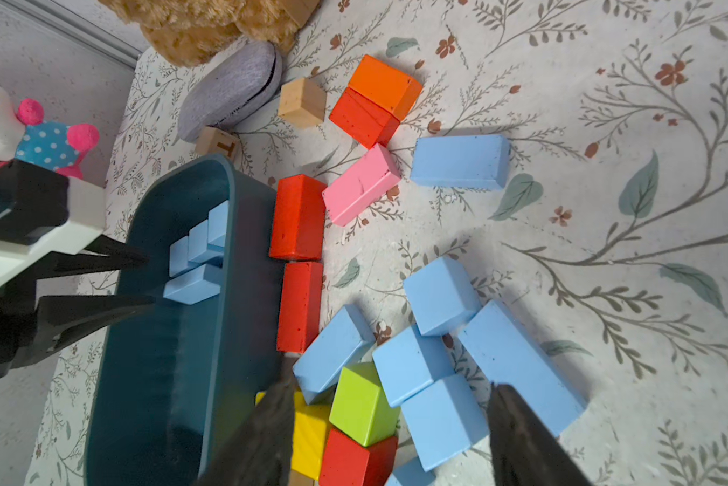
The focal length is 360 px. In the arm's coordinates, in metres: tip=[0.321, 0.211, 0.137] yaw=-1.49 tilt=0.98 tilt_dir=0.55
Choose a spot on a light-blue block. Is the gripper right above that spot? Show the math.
Light-blue block: pixel (515, 363)
Going straight down, the gripper lands at: (526, 380)
Offset right in the image ≈ 0.000 m
Offset up in the image ≈ 0.008 m
Image right, in the arm's axes = (cos(yaw), sin(yaw)) = (cos(-1.49), sin(-1.49)) = (0.081, -0.997)
Image up, in the arm's axes = (-sin(yaw), cos(yaw)) = (0.997, 0.081)
Move = offset right * image right + offset up * image up = 0.000 * (0.081, -0.997) + 0.008 * (0.997, 0.081) = (0.008, 0.001) m
Goal = tip + move = (0.321, 0.211) + (0.008, 0.001) = (0.329, 0.212) m
Length of the move = sqrt(0.008^2 + 0.001^2) = 0.008 m
Lined up (within 0.02 m)? 0.008 < 0.02, so yes
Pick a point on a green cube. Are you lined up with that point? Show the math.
Green cube: pixel (365, 417)
Going straight down, the gripper lands at: (526, 380)
Offset right in the image ≈ -0.083 m
Offset up in the image ≈ -0.019 m
Image right, in the arm's axes = (cos(yaw), sin(yaw)) = (cos(-1.49), sin(-1.49)) = (0.081, -0.997)
Image up, in the arm's axes = (-sin(yaw), cos(yaw)) = (0.997, 0.081)
Move = offset right * image right + offset up * image up = -0.083 * (0.081, -0.997) + (-0.019) * (0.997, 0.081) = (-0.026, 0.081) m
Goal = tip + move = (0.321, 0.211) + (-0.026, 0.081) = (0.295, 0.292) m
Length of the move = sqrt((-0.026)^2 + 0.081^2) = 0.085 m
Lined up (within 0.02 m)? 0.085 >= 0.02, so no
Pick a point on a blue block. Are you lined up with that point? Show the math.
Blue block: pixel (440, 291)
Going straight down, the gripper lands at: (526, 380)
Offset right in the image ≈ -0.033 m
Offset up in the image ≈ 0.042 m
Image right, in the arm's axes = (cos(yaw), sin(yaw)) = (cos(-1.49), sin(-1.49)) = (0.081, -0.997)
Image up, in the arm's axes = (-sin(yaw), cos(yaw)) = (0.997, 0.081)
Move = offset right * image right + offset up * image up = -0.033 * (0.081, -0.997) + 0.042 * (0.997, 0.081) = (0.039, 0.036) m
Goal = tip + move = (0.321, 0.211) + (0.039, 0.036) = (0.360, 0.247) m
Length of the move = sqrt(0.039^2 + 0.036^2) = 0.053 m
Lined up (within 0.02 m)? 0.053 >= 0.02, so no
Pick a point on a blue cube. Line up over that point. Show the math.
Blue cube: pixel (444, 415)
Going straight down, the gripper lands at: (526, 380)
Offset right in the image ≈ -0.034 m
Offset up in the image ≈ -0.014 m
Image right, in the arm's axes = (cos(yaw), sin(yaw)) = (cos(-1.49), sin(-1.49)) = (0.081, -0.997)
Image up, in the arm's axes = (-sin(yaw), cos(yaw)) = (0.997, 0.081)
Move = offset right * image right + offset up * image up = -0.034 * (0.081, -0.997) + (-0.014) * (0.997, 0.081) = (-0.017, 0.033) m
Goal = tip + move = (0.321, 0.211) + (-0.017, 0.033) = (0.304, 0.244) m
Length of the move = sqrt((-0.017)^2 + 0.033^2) = 0.037 m
Lined up before the move (within 0.02 m)? 0.037 >= 0.02, so no
